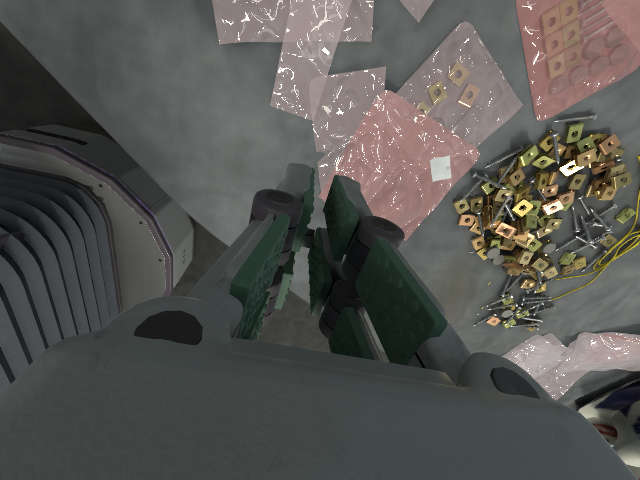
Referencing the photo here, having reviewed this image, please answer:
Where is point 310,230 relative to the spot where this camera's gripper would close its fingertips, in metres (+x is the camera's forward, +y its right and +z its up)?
(0.019, -0.001, 0.001)

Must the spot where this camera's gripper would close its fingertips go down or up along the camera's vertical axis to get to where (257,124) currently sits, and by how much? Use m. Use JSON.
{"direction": "up", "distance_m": 0.095}

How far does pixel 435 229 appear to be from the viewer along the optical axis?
0.953 feet

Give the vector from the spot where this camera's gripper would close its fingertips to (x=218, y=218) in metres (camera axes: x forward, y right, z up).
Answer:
(0.144, -0.098, 0.018)

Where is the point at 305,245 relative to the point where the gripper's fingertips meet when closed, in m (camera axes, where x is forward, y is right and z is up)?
(0.020, -0.004, -0.007)

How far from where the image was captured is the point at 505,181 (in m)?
0.261

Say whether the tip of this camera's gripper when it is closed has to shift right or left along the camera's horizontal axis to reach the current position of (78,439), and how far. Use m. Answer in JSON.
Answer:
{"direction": "left", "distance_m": 0.017}

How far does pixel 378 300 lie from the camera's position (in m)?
0.078

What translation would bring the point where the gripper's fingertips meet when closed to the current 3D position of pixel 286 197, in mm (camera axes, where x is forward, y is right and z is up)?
(-42, -7, 10)

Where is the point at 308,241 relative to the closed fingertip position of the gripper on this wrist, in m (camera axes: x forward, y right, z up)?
(0.019, -0.002, -0.005)

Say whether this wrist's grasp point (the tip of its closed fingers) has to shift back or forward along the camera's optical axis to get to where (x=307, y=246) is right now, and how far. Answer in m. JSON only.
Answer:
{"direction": "forward", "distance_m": 0.020}

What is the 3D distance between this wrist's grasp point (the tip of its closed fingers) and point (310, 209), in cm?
3.8

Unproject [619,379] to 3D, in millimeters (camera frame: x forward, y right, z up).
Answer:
(444, 490, -228)

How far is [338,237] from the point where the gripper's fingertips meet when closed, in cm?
3.0

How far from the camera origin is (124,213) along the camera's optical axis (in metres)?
0.649

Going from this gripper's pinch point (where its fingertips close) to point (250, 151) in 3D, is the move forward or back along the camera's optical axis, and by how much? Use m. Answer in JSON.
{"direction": "forward", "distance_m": 0.114}

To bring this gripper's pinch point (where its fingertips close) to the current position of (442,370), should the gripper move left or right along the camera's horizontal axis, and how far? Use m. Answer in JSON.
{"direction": "right", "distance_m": 0.029}
